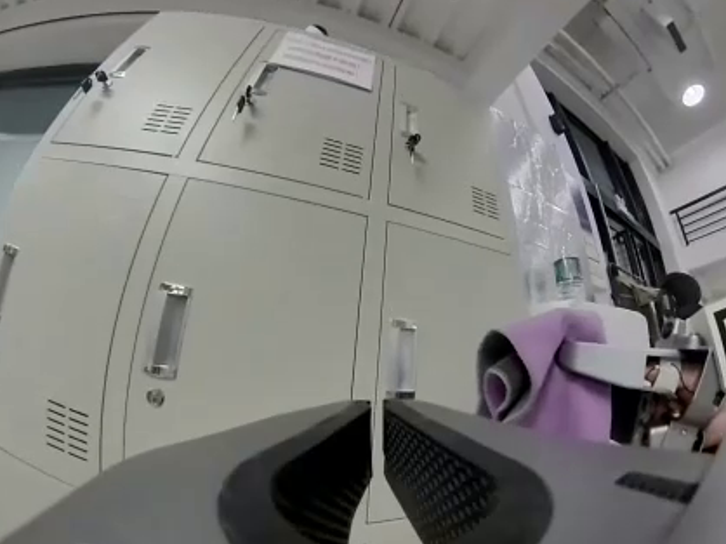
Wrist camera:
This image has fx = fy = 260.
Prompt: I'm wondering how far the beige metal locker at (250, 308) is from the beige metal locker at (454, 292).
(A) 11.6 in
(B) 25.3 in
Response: A

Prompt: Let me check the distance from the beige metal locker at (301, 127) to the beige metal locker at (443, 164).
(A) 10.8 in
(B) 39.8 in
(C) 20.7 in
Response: A

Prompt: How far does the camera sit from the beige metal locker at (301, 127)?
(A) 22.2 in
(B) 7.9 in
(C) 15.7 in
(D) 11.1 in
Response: C

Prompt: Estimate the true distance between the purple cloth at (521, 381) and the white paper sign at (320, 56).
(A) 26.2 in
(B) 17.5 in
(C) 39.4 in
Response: A

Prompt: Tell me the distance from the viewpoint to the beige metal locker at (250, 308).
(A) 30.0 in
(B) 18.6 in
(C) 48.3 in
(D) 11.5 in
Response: D

